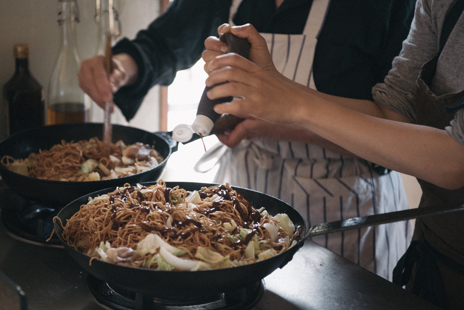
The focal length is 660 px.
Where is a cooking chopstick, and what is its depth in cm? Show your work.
Pixel: (107, 104)
Opposite edges: (106, 145), (108, 33)
Apparent size = √((108 − 106)² + (145 − 33)²) = 112 px
Physical size ≈ 23.2 cm
Depth = focal length × physical size ÷ apparent size = 660 × 23.2 ÷ 112 = 136.7 cm
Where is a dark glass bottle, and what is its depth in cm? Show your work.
Pixel: (23, 95)
Opposite edges: (20, 44), (25, 128)
Apparent size = √((25 − 20)² + (128 − 44)²) = 84 px
Physical size ≈ 19.4 cm
Depth = focal length × physical size ÷ apparent size = 660 × 19.4 ÷ 84 = 152.4 cm
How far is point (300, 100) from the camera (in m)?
0.999
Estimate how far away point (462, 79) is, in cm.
106.1
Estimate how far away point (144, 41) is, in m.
1.500
